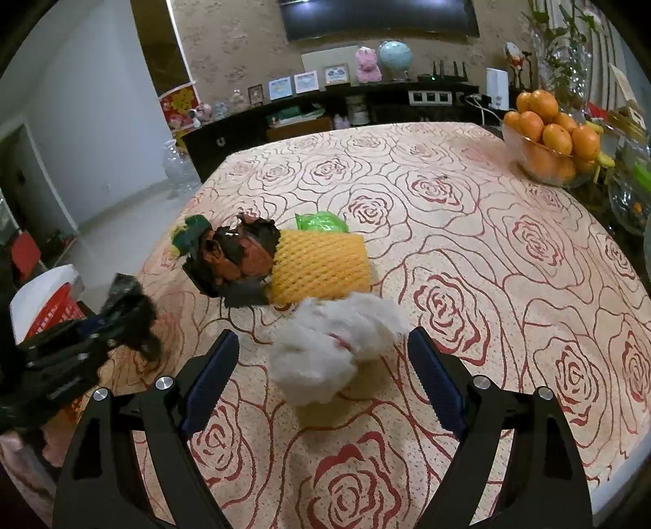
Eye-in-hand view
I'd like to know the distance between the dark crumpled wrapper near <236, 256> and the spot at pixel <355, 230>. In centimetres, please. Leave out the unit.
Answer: 12.4
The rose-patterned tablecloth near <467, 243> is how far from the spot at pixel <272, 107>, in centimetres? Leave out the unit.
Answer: 129.3
